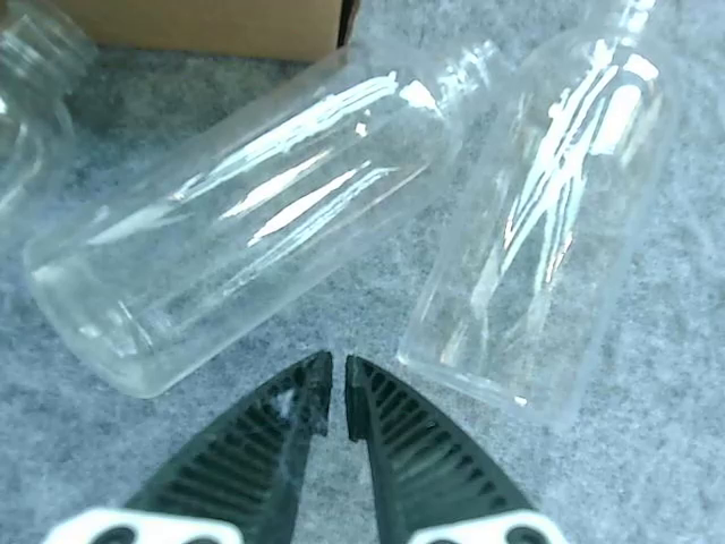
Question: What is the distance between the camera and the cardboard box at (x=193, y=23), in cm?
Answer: Maybe 13 cm.

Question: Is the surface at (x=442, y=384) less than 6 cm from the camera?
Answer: No

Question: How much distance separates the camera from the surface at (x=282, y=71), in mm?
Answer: It's 141 mm away.

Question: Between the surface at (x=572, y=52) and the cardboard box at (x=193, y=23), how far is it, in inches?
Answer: Straight line: 4 in.

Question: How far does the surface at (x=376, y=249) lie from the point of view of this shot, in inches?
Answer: Approximately 5 in.

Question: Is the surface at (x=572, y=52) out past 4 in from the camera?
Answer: Yes

